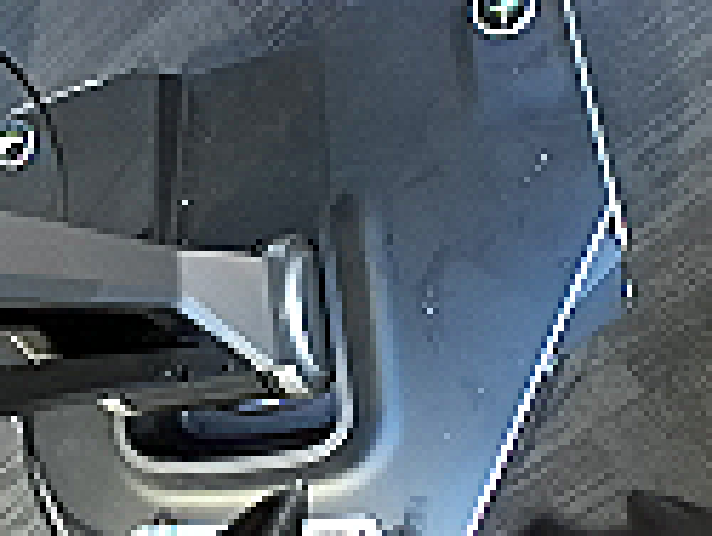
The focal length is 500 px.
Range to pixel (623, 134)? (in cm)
62.2cm
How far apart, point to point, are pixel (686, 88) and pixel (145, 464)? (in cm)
74.1cm
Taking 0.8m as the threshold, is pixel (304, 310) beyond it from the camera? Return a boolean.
false
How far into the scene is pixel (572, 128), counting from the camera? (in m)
0.398m
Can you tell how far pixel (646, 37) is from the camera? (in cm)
62.2cm
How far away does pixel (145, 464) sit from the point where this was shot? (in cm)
44.7cm
